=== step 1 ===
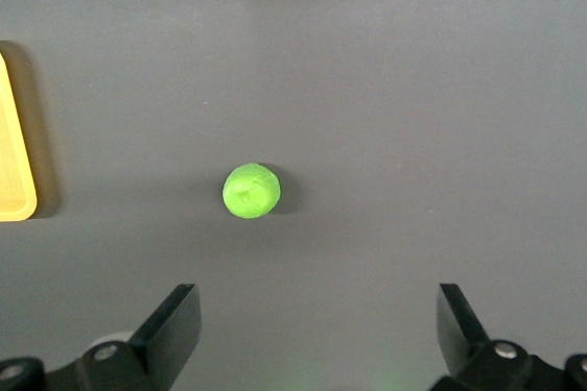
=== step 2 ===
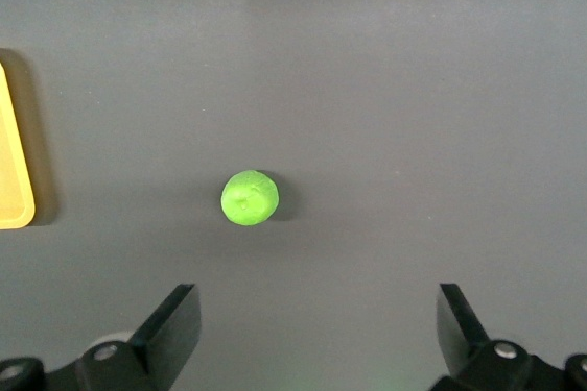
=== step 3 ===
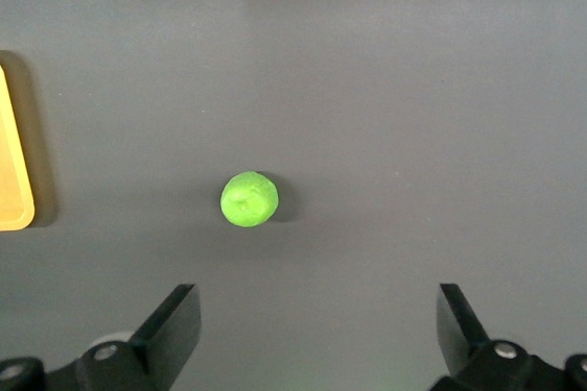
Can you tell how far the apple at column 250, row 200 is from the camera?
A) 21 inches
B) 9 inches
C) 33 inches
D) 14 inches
A)

